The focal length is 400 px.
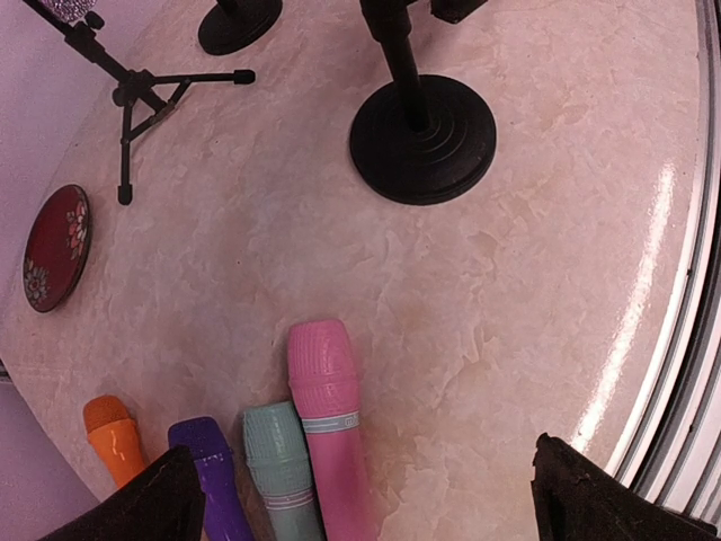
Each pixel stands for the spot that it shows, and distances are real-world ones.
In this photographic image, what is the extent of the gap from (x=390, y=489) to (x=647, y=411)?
18.5cm

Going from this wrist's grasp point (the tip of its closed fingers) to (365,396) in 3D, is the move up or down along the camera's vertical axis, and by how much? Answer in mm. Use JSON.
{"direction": "down", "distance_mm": 35}

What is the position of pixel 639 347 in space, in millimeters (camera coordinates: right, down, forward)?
(186, 51, 219)

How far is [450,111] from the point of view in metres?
0.279

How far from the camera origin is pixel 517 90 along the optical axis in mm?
283

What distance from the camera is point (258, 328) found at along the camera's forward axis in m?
0.297

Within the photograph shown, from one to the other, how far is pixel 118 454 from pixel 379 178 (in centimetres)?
31.1

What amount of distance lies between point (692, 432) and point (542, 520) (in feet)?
0.706

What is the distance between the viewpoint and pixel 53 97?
39.3cm

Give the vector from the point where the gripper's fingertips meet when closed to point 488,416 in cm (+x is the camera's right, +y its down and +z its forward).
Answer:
(8.1, 4.4, 14.4)

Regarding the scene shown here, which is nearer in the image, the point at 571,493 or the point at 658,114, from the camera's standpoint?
the point at 571,493

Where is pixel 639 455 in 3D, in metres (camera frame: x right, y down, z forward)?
(0.190, 0.126, 0.206)

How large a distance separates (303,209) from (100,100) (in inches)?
16.06

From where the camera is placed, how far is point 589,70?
26.9 centimetres

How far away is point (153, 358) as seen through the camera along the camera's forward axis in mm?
321

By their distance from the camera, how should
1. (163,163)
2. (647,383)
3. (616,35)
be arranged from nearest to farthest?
(647,383) < (616,35) < (163,163)

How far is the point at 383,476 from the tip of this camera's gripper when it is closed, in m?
0.178

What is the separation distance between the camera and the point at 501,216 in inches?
10.45

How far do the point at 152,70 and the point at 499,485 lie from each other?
0.579 meters

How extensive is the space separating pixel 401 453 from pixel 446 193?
7.19 inches

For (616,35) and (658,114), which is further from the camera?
(616,35)

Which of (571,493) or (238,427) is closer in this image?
(571,493)

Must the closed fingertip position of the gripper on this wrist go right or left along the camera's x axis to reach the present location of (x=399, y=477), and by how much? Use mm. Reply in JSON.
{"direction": "right", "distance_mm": 24}

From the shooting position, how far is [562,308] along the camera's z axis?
0.241 meters

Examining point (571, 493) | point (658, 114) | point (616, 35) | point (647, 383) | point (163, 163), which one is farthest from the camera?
point (163, 163)

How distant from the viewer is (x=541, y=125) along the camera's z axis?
271mm

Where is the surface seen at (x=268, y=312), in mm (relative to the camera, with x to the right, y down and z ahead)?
(-71, 32, 298)
